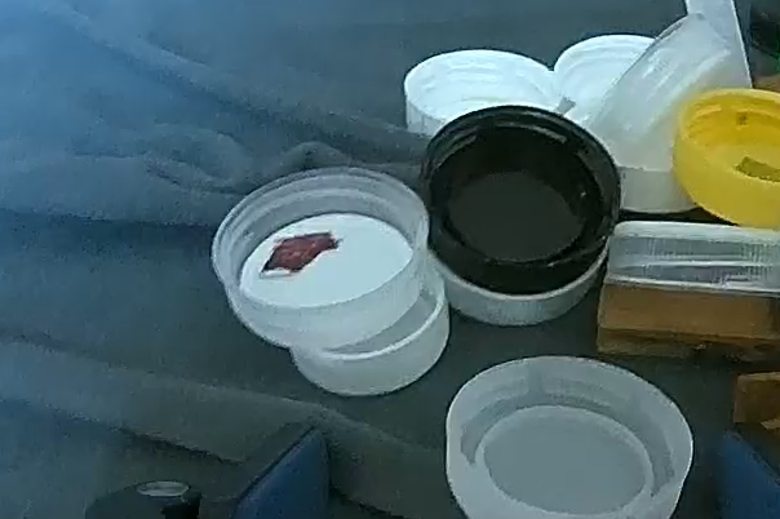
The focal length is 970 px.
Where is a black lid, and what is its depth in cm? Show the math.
Pixel: (517, 186)
Endpoints: (424, 200), (619, 200)
Size in the image = 619 - 424 = 195 px
True size ≈ 3.9 cm
Depth = focal length × true size / size in the image = 970 × 3.9 / 195 = 19.4 cm
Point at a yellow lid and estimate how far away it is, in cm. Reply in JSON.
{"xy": [747, 151], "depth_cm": 19.4}
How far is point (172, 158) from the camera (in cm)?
22.6
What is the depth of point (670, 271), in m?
0.18
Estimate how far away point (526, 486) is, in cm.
14.8
